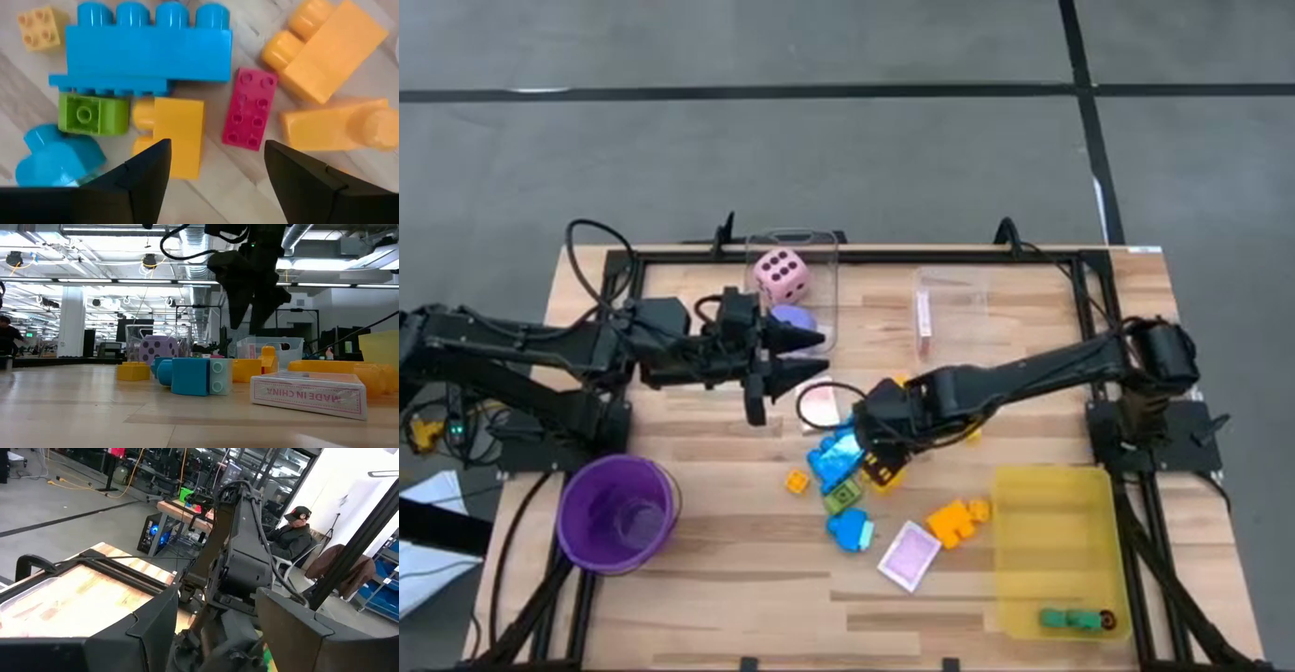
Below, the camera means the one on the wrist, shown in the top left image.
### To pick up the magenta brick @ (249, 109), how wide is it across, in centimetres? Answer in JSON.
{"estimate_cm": 3.2}

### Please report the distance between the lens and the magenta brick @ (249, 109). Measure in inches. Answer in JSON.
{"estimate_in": 6.3}

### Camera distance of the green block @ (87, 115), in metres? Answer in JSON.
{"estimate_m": 0.177}

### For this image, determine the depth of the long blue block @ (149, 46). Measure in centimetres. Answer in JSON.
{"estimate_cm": 15.1}

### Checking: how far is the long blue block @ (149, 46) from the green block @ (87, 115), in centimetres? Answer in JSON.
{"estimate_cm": 8.5}

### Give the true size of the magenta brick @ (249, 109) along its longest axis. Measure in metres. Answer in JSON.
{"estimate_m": 0.063}

